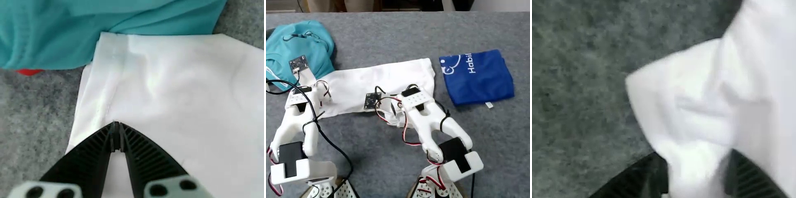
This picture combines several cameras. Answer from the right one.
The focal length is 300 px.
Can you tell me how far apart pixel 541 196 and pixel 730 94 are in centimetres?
9.1

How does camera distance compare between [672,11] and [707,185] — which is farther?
[707,185]

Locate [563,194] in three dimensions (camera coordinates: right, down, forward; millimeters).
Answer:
(-42, 41, 130)

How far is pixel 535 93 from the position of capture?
0.112 meters

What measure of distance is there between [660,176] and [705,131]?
2.5 centimetres

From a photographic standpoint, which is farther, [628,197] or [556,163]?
[556,163]

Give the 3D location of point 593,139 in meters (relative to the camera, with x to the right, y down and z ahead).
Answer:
(-0.027, 0.015, 0.117)

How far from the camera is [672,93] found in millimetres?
105

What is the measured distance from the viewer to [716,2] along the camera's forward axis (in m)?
0.095

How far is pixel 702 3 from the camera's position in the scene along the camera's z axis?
0.313 ft

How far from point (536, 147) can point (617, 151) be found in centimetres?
3.2

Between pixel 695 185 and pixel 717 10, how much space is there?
0.066m

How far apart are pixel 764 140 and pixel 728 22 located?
46 millimetres

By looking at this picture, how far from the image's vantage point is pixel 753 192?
98 millimetres

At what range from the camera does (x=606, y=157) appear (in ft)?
0.394

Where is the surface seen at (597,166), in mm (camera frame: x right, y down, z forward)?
(-26, 27, 122)

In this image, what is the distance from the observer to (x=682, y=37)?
0.100 meters

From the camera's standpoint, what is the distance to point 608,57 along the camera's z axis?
10.4cm

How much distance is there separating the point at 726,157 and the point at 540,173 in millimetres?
76

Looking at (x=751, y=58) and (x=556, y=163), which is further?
(x=556, y=163)

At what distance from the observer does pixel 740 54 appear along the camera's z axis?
10.1 cm
